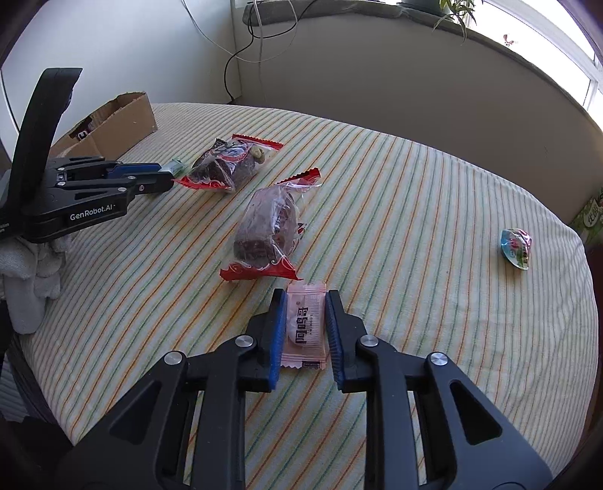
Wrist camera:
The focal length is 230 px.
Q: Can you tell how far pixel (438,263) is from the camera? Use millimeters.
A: approximately 138 millimeters
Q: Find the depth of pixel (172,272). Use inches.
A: approximately 5.5 inches
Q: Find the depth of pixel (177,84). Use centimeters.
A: approximately 42.2 centimeters
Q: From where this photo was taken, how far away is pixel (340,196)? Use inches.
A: approximately 6.9 inches
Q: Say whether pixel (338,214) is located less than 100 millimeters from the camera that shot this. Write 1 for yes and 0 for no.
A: 0
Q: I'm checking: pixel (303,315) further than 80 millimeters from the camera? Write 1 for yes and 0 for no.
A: 1
